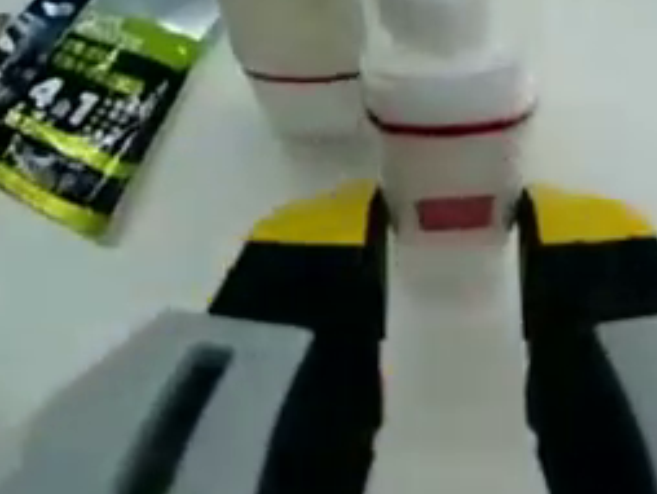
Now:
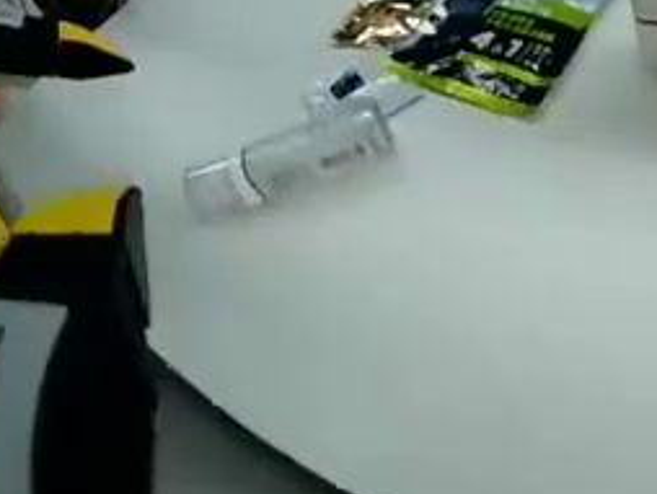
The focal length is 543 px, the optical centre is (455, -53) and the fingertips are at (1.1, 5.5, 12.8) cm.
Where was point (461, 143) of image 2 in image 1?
[16, 273]
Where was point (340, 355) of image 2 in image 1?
out of view
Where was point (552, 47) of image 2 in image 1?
[137, 105]
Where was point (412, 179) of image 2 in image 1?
out of view
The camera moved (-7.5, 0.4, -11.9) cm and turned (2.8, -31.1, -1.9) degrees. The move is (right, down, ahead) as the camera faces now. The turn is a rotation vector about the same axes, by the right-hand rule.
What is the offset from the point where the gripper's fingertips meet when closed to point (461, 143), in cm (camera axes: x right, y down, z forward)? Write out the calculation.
Match in image 1: (16, 273)
Lens distortion: too large to triangulate
Depth by eye ≈ 28.0 cm
Right of the camera ≈ 0.3 cm
Down from the camera ≈ 10.6 cm
From the fingertips = (right, down, depth) − fingertips = (0.3, 10.6, 28.0) − (1.1, 5.5, 12.8) = (-0.8, 5.1, 15.2) cm
Between the fingers? no
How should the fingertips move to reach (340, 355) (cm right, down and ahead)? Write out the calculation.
Match in image 1: out of view, so can't triangulate
Depth by eye ≈ 18.1 cm
Right of the camera ≈ -5.0 cm
Down from the camera ≈ 17.6 cm
From the fingertips = (right, down, depth) − fingertips = (-5.0, 17.6, 18.1) − (1.1, 5.5, 12.8) = (-6.1, 12.1, 5.3) cm
Between the fingers? no
